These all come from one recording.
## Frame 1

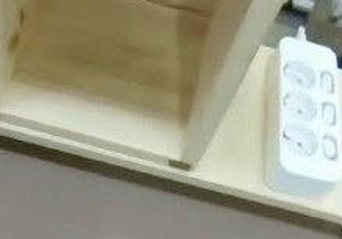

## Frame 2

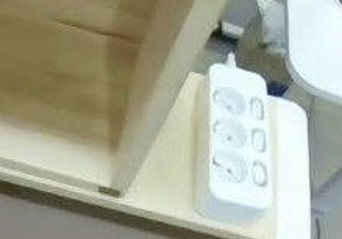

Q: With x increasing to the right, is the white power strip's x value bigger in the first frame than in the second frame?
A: Yes.
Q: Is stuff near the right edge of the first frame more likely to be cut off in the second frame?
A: No.
